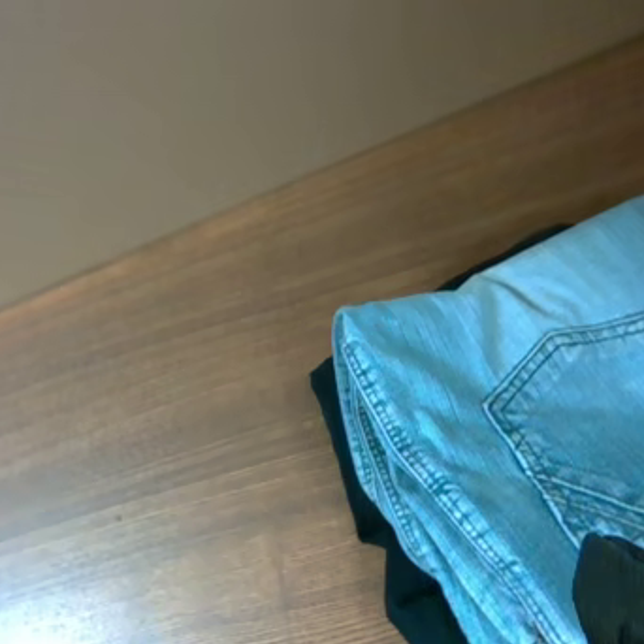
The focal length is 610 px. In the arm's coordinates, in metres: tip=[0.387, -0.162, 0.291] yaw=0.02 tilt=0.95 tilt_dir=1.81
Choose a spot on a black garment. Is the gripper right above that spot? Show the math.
Black garment: pixel (424, 584)
Where the gripper would land: (439, 633)
Error right in the picture ≈ -0.005 m
Error up in the picture ≈ 0.023 m
Picture right, in the arm's axes = (cos(yaw), sin(yaw)) = (cos(0.02), sin(0.02)) = (1.000, 0.020)
Picture up, in the arm's axes = (-sin(yaw), cos(yaw)) = (-0.020, 1.000)
Move = error right · picture right + error up · picture up = -0.005 · (1.000, 0.020) + 0.023 · (-0.020, 1.000) = (-0.005, 0.023) m
Target = tip + move = (0.387, -0.162) + (-0.005, 0.023) = (0.382, -0.139) m
Distance to move = √((-0.005)² + 0.023²) = 0.024 m
Lined up (within 0.02 m)? 0.024 ≥ 0.02, so no
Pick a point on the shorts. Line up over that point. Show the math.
Shorts: pixel (603, 403)
Where the gripper would land: (439, 633)
Error right in the picture ≈ 0.098 m
Error up in the picture ≈ 0.111 m
Picture right, in the arm's axes = (cos(yaw), sin(yaw)) = (cos(0.02), sin(0.02)) = (1.000, 0.020)
Picture up, in the arm's axes = (-sin(yaw), cos(yaw)) = (-0.020, 1.000)
Move = error right · picture right + error up · picture up = 0.098 · (1.000, 0.020) + 0.111 · (-0.020, 1.000) = (0.096, 0.113) m
Target = tip + move = (0.387, -0.162) + (0.096, 0.113) = (0.483, -0.049) m
Distance to move = √(0.096² + 0.113²) = 0.148 m
Lined up already (within 0.02 m)? 0.148 ≥ 0.02, so no
